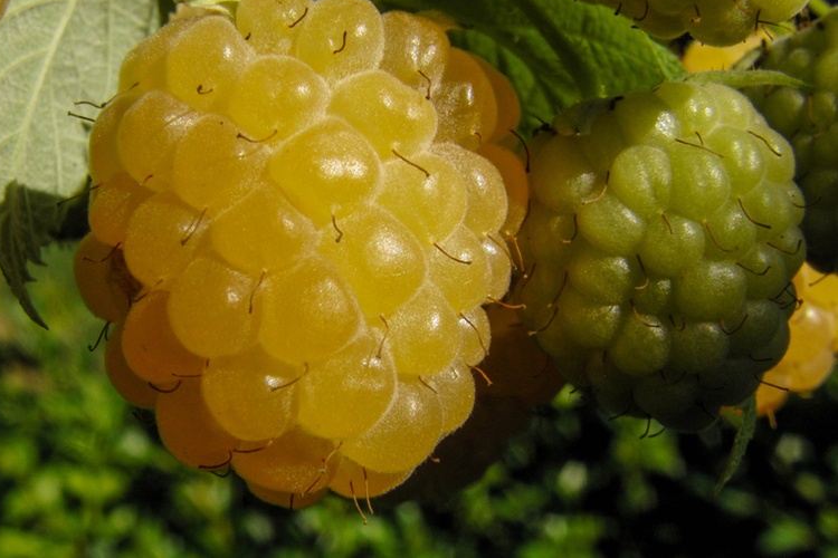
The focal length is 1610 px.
Would the unripe green raspberry at <662, 250> go between two walls 0.03 metres apart? (yes/no)
yes
